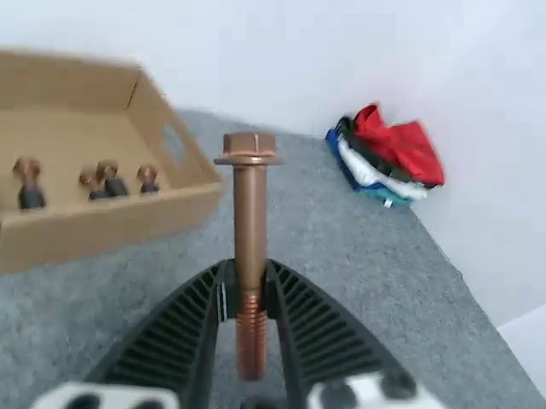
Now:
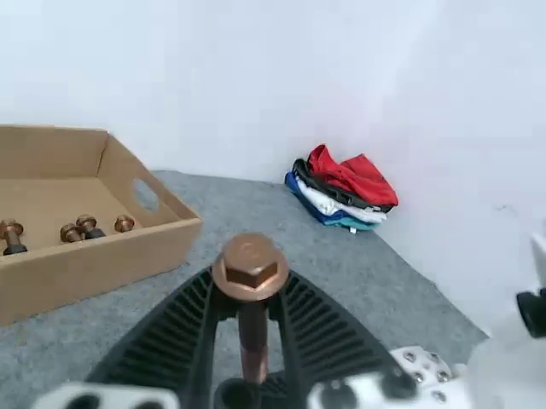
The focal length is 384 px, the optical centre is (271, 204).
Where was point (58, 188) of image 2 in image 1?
[85, 123]
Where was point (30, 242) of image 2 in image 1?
[47, 182]
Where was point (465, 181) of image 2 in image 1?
[524, 174]
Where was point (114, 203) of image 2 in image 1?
[141, 146]
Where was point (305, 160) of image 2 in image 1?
[352, 119]
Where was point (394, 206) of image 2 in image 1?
[438, 185]
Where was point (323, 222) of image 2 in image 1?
[357, 191]
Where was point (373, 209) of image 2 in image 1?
[415, 184]
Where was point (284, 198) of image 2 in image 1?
[321, 157]
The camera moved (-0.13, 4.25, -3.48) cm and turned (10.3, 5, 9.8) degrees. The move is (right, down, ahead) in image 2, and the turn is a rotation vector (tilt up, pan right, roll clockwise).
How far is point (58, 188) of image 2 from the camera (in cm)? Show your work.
Match in image 1: (85, 123)
Lens distortion: small
Corrected for the turn = (85, 123) rotated by (-10.3, -5, -9.8) degrees = (39, 227)
Disparity in y = 227 - 188 = 39 px
Pixels from centre = 227 - 204 = 23 px
Depth = (focal length * move down - pixels from centre * move ahead) / disparity = (384 * 4.25 - 23 * (-3.48)) / 39 = (1632 - (-80.04)) / 39 = 1712.04 / 39 = 43.9 cm
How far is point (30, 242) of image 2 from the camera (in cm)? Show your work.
Match in image 1: (47, 182)
Lens distortion: small
Corrected for the turn = (47, 182) rotated by (-10.3, -5, -9.8) degrees = (1, 296)
Disparity in y = 296 - 242 = 54 px
Pixels from centre = 296 - 204 = 92 px
Depth = (focal length * move down - pixels from centre * move ahead) / disparity = (384 * 4.25 - 92 * (-3.48)) / 54 = (1632 - (-320.16)) / 54 = 1952.16 / 54 = 36.2 cm
